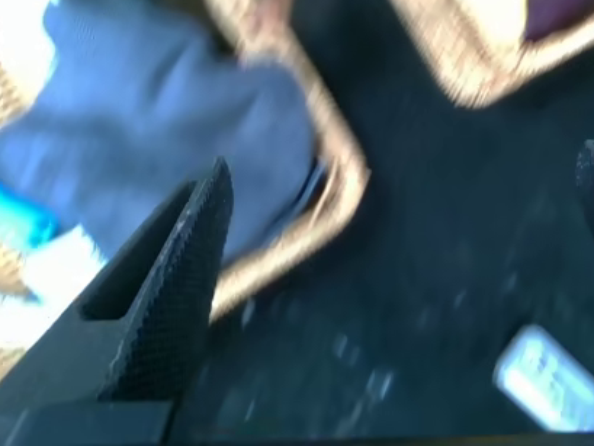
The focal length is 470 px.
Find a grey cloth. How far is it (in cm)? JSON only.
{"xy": [150, 105], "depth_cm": 19.4}
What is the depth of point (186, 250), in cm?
8.9
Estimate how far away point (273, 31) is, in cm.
20.7
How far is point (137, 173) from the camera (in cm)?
21.2
